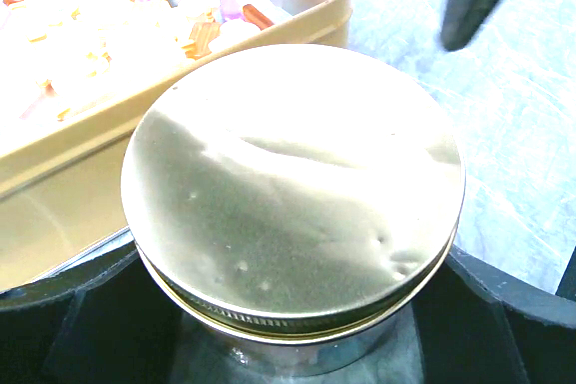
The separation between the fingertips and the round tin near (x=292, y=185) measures 6.5 cm.
